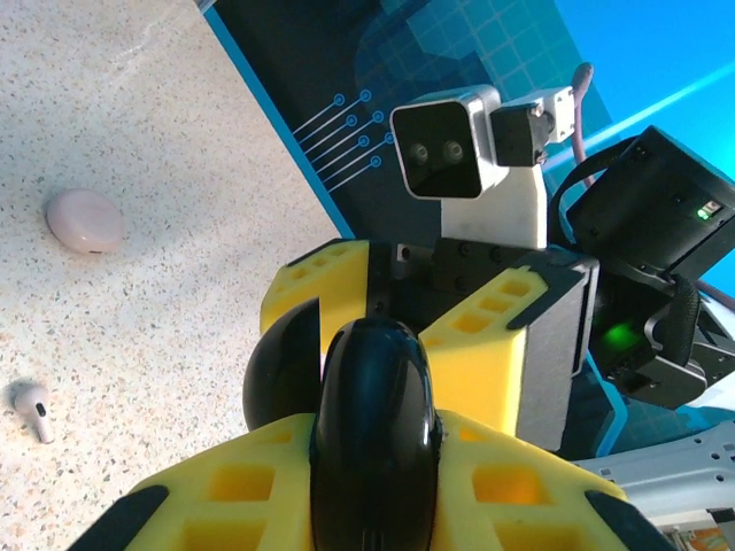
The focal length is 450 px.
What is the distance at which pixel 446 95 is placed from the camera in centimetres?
17.3

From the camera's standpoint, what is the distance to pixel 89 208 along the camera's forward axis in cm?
31.1

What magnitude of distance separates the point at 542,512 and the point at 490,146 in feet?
0.46

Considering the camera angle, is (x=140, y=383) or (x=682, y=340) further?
(x=140, y=383)

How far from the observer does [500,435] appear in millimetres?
80

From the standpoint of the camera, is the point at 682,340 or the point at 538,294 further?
the point at 682,340

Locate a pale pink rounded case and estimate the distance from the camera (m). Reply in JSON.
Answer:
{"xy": [84, 220], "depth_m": 0.304}

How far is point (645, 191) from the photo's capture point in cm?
20.2

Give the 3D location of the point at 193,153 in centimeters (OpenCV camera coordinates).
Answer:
(-18.5, -13.0, 47.4)

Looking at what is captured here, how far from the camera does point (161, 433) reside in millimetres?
303

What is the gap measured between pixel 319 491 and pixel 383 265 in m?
0.15

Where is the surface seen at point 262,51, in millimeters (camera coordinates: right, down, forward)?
(-166, -354, 703)

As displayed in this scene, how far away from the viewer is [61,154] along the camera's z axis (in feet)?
1.10

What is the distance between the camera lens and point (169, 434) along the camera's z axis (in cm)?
30.8

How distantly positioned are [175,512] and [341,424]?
26 millimetres

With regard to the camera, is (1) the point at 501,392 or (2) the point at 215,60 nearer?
(1) the point at 501,392

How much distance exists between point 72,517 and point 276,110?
62.5 centimetres

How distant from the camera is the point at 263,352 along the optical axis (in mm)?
106
